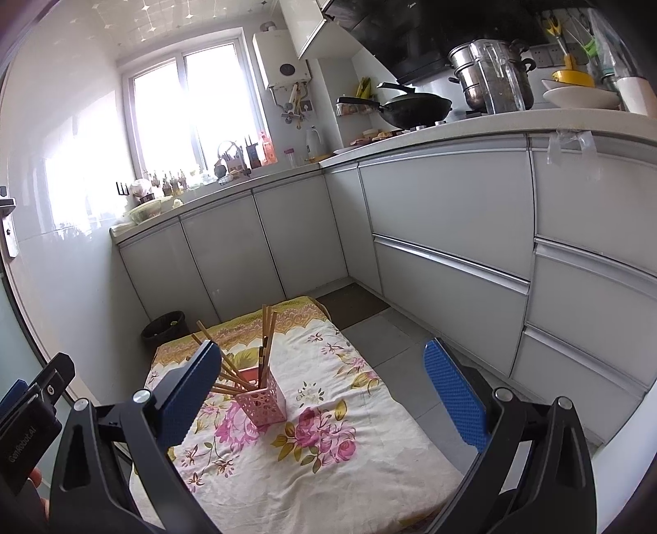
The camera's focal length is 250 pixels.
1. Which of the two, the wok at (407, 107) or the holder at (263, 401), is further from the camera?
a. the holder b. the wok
b
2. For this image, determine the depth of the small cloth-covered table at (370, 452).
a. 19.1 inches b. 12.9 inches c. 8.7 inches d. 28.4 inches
b
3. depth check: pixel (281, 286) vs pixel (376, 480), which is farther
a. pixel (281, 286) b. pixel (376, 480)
a
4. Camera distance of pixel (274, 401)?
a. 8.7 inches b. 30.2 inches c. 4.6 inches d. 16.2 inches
d
